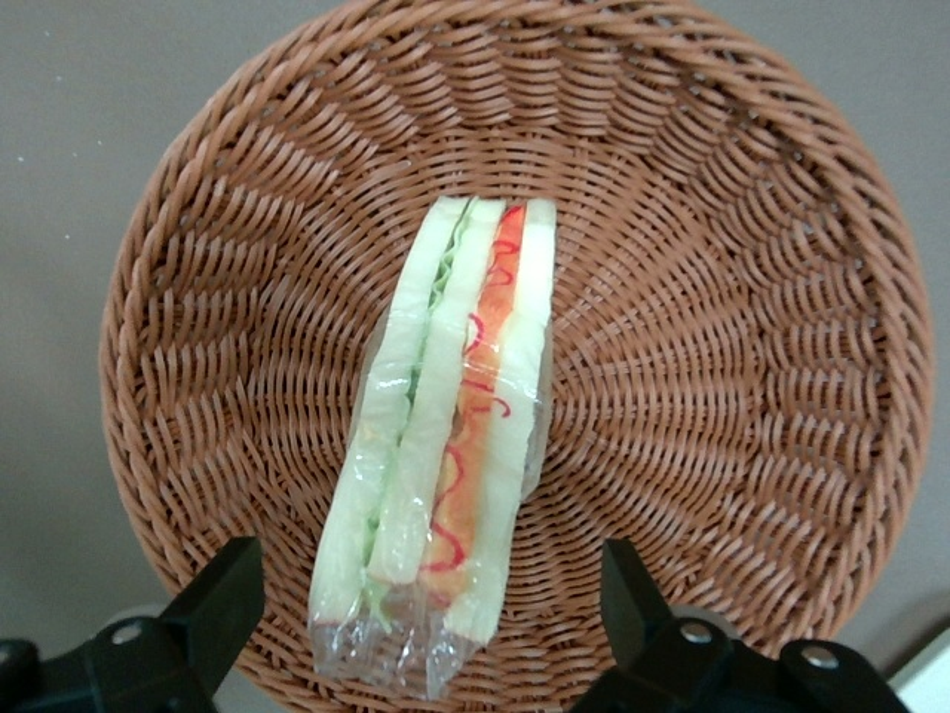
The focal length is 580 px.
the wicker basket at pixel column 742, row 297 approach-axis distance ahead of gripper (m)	0.084
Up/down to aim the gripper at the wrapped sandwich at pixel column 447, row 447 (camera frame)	up
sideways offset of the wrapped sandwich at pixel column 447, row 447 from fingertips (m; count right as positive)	0.004
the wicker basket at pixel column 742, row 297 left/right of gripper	right
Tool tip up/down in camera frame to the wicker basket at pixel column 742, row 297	up
